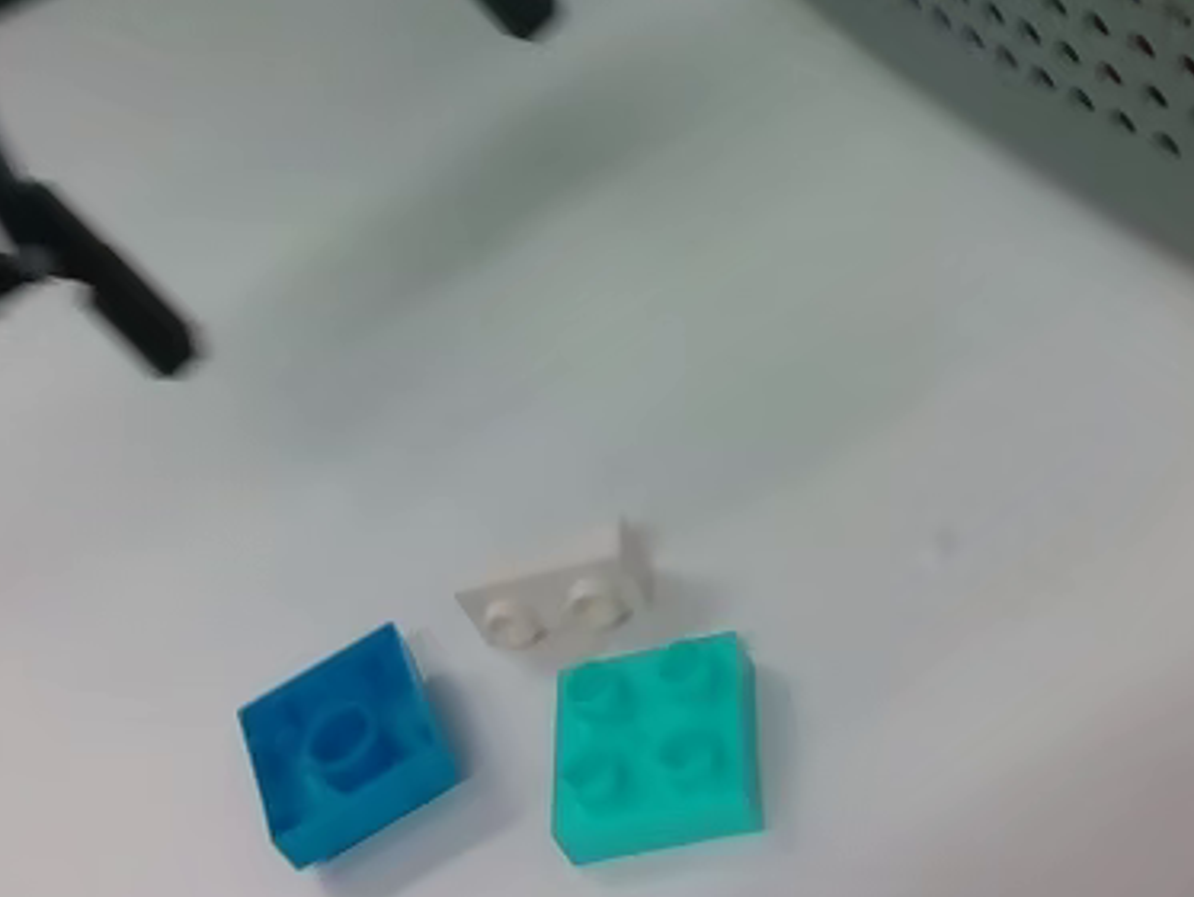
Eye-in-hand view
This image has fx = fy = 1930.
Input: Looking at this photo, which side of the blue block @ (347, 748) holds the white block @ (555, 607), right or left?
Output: right
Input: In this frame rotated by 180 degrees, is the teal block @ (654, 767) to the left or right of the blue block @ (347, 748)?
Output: left
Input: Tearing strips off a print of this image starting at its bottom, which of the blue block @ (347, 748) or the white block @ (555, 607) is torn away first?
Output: the blue block
